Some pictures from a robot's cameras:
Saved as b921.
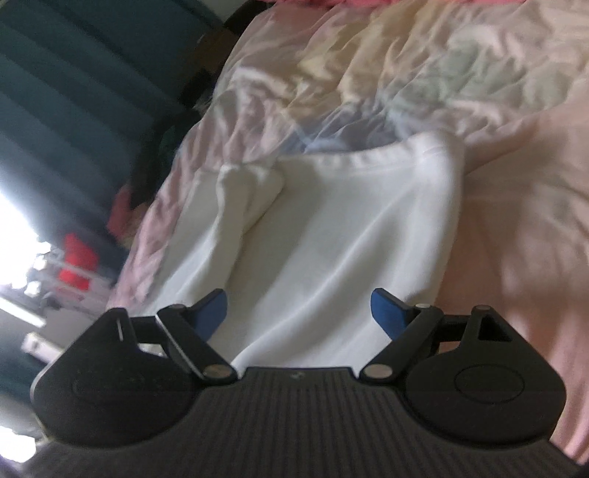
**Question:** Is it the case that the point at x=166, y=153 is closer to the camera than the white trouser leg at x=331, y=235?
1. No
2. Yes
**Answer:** 1

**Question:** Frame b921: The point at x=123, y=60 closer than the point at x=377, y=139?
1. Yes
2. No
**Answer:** 2

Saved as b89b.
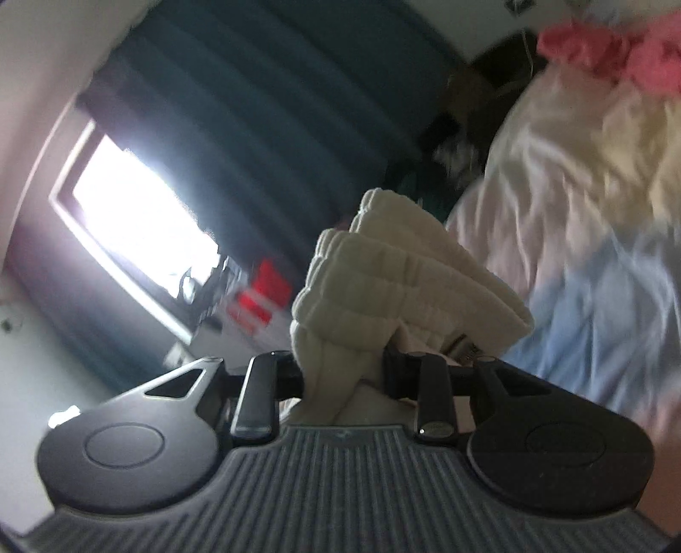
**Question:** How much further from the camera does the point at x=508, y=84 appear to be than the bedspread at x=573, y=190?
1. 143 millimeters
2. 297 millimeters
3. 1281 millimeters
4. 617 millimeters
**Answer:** 4

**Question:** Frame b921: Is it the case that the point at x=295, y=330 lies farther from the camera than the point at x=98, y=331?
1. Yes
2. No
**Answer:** 1

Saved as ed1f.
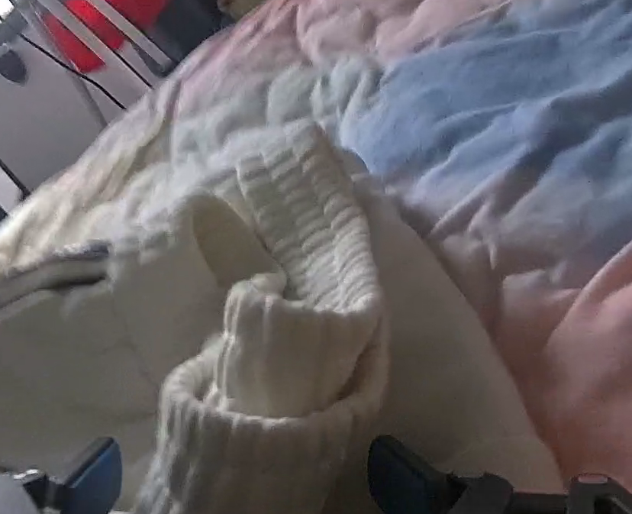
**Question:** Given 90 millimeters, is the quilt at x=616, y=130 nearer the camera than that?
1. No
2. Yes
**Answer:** 1

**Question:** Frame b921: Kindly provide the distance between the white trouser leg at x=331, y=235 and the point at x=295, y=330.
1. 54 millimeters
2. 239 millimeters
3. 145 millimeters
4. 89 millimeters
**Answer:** 4

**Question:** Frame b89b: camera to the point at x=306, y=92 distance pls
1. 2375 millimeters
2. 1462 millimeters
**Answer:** 2

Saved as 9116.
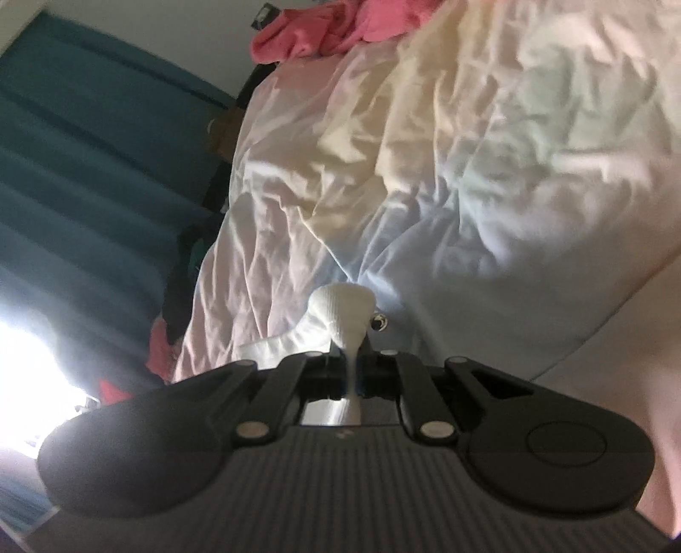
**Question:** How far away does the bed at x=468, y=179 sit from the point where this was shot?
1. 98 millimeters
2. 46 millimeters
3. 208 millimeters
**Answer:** 3

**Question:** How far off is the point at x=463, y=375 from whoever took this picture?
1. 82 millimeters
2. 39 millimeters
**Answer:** 1

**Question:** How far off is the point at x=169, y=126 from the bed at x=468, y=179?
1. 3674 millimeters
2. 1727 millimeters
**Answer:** 2

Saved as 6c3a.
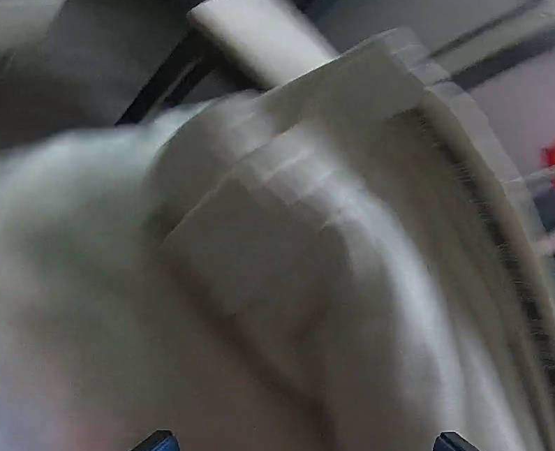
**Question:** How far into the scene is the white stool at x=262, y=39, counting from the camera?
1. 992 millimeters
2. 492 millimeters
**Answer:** 1

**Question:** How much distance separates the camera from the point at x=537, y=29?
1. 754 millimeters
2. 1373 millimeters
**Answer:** 1

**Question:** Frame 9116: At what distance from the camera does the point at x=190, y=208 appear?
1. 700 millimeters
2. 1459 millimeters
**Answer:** 2

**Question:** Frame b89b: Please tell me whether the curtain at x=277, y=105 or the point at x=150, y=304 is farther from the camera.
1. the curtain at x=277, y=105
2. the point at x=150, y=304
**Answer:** 2

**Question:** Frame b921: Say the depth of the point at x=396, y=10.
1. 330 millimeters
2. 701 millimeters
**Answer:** 1

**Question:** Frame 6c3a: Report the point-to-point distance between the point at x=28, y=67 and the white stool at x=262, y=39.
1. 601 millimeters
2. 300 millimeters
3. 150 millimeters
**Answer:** 1

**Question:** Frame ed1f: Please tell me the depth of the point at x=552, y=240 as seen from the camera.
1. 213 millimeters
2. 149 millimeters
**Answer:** 1

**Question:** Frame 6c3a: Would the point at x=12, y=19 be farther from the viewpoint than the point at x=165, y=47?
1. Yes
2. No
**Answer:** 2

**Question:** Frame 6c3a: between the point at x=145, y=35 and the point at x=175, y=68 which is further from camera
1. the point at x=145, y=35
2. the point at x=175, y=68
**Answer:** 1

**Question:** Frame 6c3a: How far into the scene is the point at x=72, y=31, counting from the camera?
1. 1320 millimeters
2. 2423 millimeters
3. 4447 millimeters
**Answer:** 1

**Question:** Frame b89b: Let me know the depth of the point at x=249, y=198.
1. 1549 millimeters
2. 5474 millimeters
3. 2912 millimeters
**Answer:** 1

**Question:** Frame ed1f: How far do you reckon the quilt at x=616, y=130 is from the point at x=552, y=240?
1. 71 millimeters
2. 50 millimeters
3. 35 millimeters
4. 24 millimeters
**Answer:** 1

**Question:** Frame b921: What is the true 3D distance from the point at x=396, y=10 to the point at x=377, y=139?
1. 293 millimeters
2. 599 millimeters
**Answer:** 1

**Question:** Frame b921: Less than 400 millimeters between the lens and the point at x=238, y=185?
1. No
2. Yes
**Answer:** 2

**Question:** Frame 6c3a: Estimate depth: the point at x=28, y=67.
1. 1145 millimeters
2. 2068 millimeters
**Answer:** 1

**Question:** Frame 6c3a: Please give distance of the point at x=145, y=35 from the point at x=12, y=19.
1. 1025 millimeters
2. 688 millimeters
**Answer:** 2

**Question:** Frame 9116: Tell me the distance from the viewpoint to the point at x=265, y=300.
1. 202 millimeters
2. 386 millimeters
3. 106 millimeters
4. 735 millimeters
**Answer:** 2

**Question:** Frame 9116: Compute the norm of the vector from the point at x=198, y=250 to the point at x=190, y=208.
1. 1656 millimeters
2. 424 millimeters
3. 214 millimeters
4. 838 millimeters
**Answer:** 2

